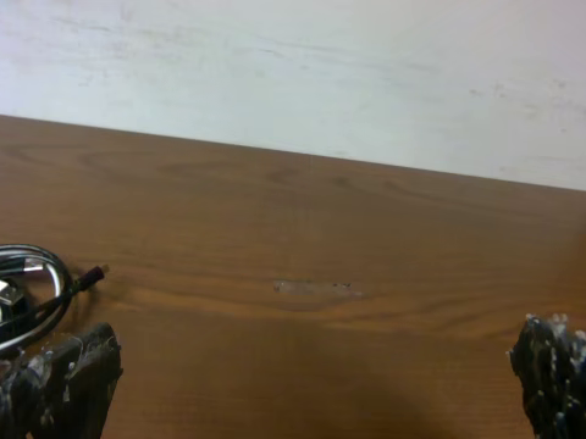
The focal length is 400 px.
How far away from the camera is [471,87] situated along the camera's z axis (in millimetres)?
557

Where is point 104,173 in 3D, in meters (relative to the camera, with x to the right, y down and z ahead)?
(-0.226, -0.055, 0.483)

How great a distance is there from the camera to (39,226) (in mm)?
385

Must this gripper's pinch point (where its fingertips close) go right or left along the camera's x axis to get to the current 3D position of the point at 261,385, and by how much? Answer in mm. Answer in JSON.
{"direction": "left", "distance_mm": 25}

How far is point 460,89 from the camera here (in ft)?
1.833

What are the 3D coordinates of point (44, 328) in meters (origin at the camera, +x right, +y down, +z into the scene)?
(-0.164, 0.072, 0.266)

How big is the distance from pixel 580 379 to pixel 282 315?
0.269 metres

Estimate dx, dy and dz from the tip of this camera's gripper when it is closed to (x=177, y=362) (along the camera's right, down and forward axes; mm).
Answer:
(-84, 65, 184)

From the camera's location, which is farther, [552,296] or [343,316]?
[552,296]

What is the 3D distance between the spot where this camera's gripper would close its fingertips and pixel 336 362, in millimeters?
214

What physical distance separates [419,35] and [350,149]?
7.12 inches

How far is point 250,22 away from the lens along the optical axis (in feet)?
1.683

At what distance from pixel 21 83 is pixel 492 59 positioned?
65.7 centimetres

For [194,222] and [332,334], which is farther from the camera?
[194,222]

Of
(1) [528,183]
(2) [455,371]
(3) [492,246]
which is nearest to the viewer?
(2) [455,371]

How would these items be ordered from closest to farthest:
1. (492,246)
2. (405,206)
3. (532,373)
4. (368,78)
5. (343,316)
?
(532,373), (343,316), (492,246), (405,206), (368,78)

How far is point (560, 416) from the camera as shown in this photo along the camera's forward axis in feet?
0.262

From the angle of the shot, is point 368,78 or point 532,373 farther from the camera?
point 368,78

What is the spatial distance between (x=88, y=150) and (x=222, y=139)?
0.179 m

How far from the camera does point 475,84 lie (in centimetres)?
55.5

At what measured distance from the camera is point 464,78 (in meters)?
0.551

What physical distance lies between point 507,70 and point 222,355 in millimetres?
535

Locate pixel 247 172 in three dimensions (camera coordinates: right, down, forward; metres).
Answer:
(-0.060, -0.063, 0.532)

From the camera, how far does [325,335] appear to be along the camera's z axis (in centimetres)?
31.5

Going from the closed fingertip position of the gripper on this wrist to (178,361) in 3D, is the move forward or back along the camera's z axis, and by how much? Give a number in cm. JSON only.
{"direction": "forward", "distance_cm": 18.5}

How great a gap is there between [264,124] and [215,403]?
0.416m

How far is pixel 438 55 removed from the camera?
534 mm
